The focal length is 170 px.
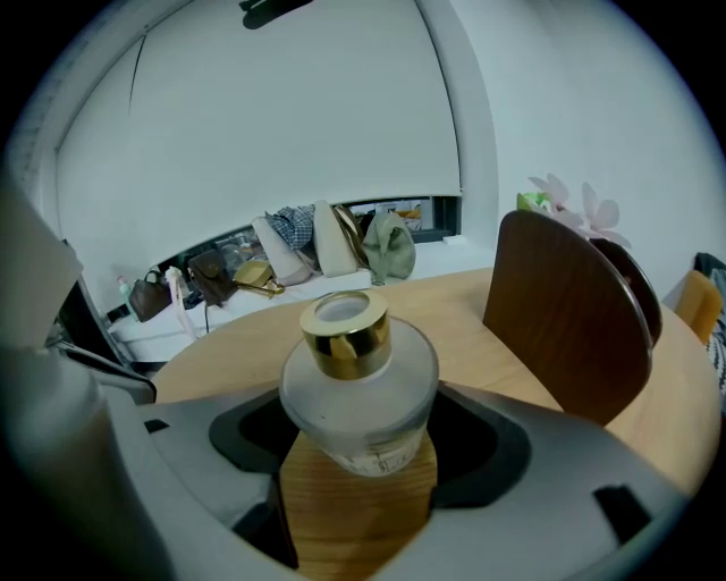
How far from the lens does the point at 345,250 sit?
21.62 inches

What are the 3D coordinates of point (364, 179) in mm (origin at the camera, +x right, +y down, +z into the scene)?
(8, -458, 628)

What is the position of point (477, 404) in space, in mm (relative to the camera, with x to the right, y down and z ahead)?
(43, 43, 51)

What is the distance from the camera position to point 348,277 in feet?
1.917

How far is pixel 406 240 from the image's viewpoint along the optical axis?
1.540ft

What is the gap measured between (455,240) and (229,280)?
1050mm

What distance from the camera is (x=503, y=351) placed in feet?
0.437

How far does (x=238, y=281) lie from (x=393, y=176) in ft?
2.547

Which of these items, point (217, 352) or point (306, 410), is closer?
point (306, 410)

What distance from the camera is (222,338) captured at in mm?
217

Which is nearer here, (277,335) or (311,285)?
(277,335)

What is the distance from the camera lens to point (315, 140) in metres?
0.532

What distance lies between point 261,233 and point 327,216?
20.9cm

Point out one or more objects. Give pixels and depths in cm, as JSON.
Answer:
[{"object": "small container", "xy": [357, 392], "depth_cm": 5.5}]

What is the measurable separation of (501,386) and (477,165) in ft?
2.784

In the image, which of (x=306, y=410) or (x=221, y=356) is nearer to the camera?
(x=306, y=410)

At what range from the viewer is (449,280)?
27.8cm

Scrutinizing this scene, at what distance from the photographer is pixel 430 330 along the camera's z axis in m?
0.179
